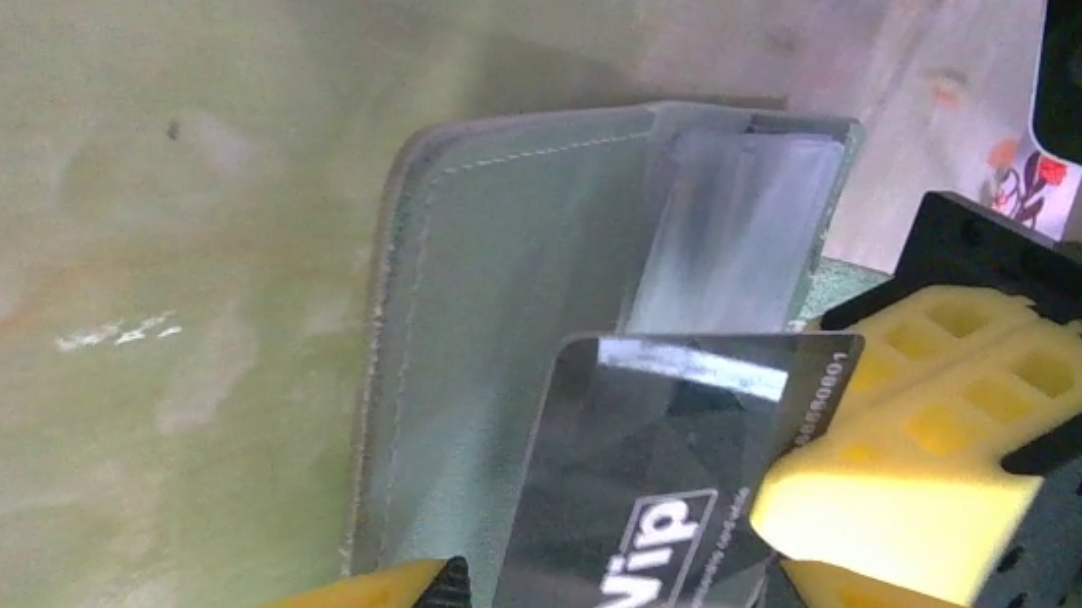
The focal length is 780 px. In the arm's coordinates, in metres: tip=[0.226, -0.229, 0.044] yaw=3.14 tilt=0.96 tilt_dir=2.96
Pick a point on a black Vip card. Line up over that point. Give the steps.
Black Vip card: at (656, 504)
Where the gripper would land: (418, 424)
Offset right in the picture ≈ 0.018 m
Offset up in the picture ≈ -0.014 m
Picture right, in the arm's axes = (cos(yaw), sin(yaw)) = (cos(3.14), sin(3.14)) = (-1.000, 0.002)
Picture up, in the arm's axes = (-sin(yaw), cos(yaw)) = (-0.002, -1.000)
Move = offset right · picture right + offset up · picture up = 0.018 · (-1.000, 0.002) + (-0.014) · (-0.002, -1.000) = (-0.018, 0.014) m
Goal = tip + move = (0.226, -0.229) + (-0.018, 0.014) = (0.208, -0.215) m
Length of the move = √((-0.018)² + 0.014²) = 0.023 m
Lined up already (within 0.02 m)? 0.023 ≥ 0.02, so no
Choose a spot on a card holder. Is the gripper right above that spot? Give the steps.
Card holder: at (508, 288)
Where the gripper would land: (418, 424)
Offset right in the picture ≈ 0.021 m
Offset up in the picture ≈ 0.012 m
Picture right, in the arm's axes = (cos(yaw), sin(yaw)) = (cos(3.14), sin(3.14)) = (-1.000, 0.002)
Picture up, in the arm's axes = (-sin(yaw), cos(yaw)) = (-0.002, -1.000)
Move = offset right · picture right + offset up · picture up = 0.021 · (-1.000, 0.002) + 0.012 · (-0.002, -1.000) = (-0.021, -0.012) m
Goal = tip + move = (0.226, -0.229) + (-0.021, -0.012) = (0.205, -0.241) m
Length of the move = √((-0.021)² + (-0.012)²) = 0.024 m
Lined up (within 0.02 m)? 0.024 ≥ 0.02, so no
